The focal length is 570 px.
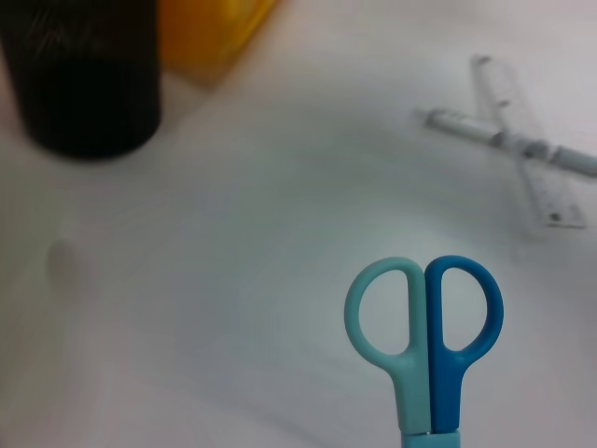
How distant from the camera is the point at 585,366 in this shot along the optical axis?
29.8 centimetres

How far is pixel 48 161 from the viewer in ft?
1.029

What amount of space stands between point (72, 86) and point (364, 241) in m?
0.171

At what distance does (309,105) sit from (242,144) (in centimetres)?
5.6

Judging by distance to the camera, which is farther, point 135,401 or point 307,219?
point 307,219

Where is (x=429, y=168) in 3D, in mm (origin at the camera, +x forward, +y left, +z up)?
(354, -86, 36)

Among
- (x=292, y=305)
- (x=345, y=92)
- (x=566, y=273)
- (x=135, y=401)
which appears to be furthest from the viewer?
(x=345, y=92)

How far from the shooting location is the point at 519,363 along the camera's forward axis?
293 mm

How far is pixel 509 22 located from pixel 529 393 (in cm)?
29.6

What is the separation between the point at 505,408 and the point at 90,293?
0.209 meters

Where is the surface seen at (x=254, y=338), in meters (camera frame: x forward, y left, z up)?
(0.278, 0.019, -0.055)

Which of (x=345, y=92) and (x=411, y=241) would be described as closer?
(x=411, y=241)

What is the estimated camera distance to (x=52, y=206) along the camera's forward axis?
29.8 cm

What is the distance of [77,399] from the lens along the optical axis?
25.1 cm

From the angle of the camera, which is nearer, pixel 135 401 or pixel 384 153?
pixel 135 401

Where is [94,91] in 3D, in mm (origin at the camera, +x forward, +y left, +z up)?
(285, 98, 67)

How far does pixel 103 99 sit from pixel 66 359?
12.9cm

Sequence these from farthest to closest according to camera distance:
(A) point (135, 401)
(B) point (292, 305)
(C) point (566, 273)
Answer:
(C) point (566, 273) → (B) point (292, 305) → (A) point (135, 401)

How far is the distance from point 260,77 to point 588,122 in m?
0.230

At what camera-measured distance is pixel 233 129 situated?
0.347 meters

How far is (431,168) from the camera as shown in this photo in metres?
0.355

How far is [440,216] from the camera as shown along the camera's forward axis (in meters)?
0.336

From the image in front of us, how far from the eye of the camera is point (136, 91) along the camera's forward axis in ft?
0.982
